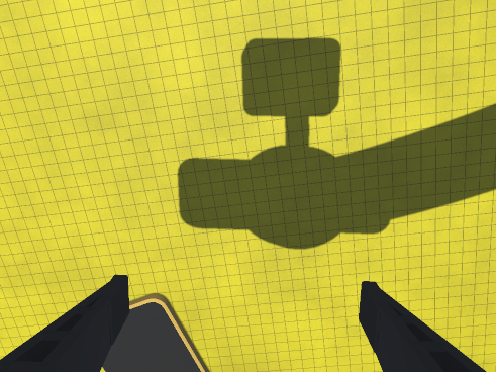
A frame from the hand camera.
Operator: How far does the hand need to go straight ahead to be even with the phone at pixel 156,352, in cm?
Robot: 13.4
Operator: how far forward must the claw go to be level with the spot at 266,54
(in cm)
Robot: 11.6
Operator: can u tell if the spot at 266,54 is left or right of gripper
Robot: right
Operator: Is the phone at pixel 156,352 found on the right side of the jaws from the camera's view?
Robot: No
Operator: Determine the vertical component, in the gripper camera image, of the phone at pixel 156,352's offset from the gripper's pointing line. (in cm)
Robot: 13.7 down
